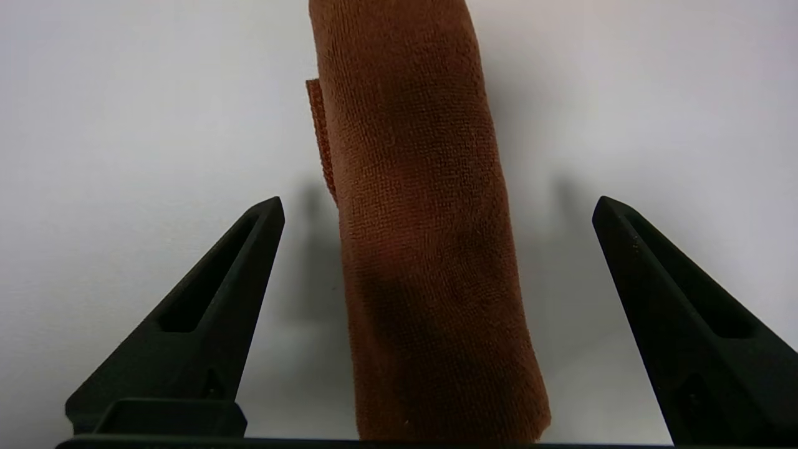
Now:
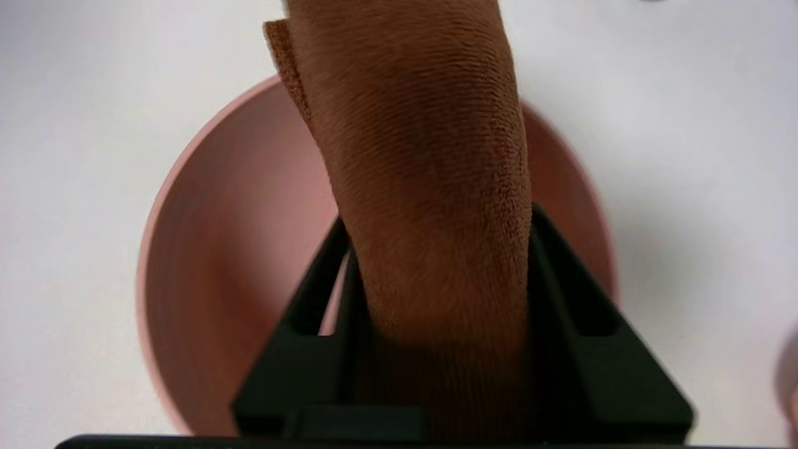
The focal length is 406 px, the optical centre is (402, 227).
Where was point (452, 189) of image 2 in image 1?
moved
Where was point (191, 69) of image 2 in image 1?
out of view
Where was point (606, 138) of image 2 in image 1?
out of view
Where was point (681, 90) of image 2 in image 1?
out of view
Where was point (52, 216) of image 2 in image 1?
out of view
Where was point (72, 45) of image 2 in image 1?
out of view
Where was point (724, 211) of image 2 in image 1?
out of view
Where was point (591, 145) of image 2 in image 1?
out of view
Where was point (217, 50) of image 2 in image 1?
out of view
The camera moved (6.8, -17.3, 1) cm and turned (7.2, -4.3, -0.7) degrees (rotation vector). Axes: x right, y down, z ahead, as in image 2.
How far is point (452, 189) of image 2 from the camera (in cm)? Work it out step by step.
In image 1: it moved, so can't triangulate
Depth: about 8.3 cm
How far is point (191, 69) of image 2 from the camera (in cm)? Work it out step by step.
In image 1: out of view, so can't triangulate
Depth: about 21.7 cm
